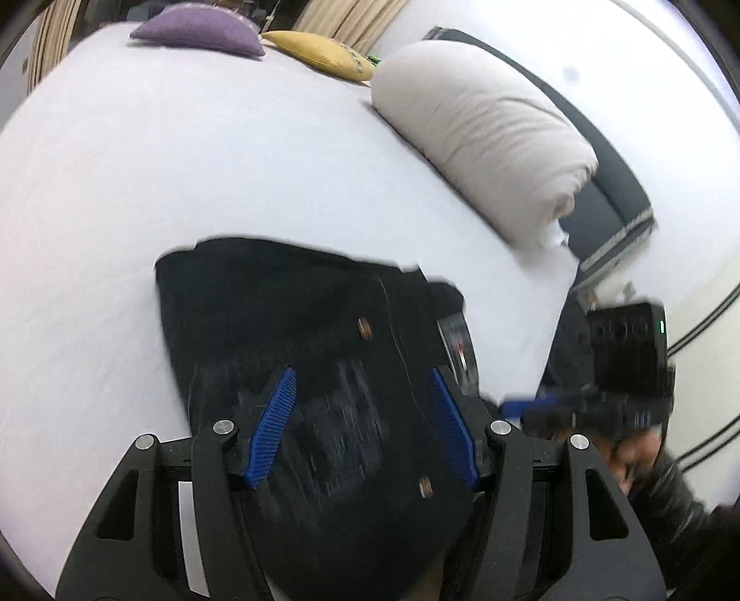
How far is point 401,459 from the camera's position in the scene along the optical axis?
16.5 centimetres

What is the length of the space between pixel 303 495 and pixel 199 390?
77 mm

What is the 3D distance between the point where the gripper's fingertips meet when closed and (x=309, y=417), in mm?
49

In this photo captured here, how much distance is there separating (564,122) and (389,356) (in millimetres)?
734

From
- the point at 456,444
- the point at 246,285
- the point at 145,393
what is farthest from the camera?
the point at 246,285

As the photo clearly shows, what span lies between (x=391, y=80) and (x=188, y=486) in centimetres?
86.6

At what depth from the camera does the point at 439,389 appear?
0.10m

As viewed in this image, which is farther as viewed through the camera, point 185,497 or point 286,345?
point 286,345

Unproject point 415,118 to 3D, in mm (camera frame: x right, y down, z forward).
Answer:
(125, -469, 610)

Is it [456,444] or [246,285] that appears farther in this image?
[246,285]

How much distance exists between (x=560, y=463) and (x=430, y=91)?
2.433 ft

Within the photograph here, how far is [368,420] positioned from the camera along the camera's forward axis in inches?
6.65

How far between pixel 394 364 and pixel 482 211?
0.59 meters

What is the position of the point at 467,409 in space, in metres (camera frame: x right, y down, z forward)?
(0.033, 0.035, 0.085)

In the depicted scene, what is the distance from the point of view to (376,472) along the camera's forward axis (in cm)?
15.3

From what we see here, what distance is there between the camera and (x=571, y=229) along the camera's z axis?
145.3 centimetres

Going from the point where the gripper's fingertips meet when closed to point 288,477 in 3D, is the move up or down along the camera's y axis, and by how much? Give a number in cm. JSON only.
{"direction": "down", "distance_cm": 5.6}

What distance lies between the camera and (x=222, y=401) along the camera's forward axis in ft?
0.42

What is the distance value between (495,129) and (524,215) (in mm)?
219

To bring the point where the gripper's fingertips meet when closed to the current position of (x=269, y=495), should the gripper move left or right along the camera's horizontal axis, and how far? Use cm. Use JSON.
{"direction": "left", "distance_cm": 4.9}

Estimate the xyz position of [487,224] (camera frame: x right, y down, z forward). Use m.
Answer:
(0.300, -0.194, 0.646)

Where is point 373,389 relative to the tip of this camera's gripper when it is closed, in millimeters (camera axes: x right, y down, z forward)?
(5, 22, 51)

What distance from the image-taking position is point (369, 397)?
0.581ft

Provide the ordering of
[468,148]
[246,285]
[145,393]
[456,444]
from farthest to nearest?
1. [468,148]
2. [246,285]
3. [145,393]
4. [456,444]

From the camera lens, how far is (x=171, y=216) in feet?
0.61

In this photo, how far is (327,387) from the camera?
0.17m

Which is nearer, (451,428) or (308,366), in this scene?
(451,428)
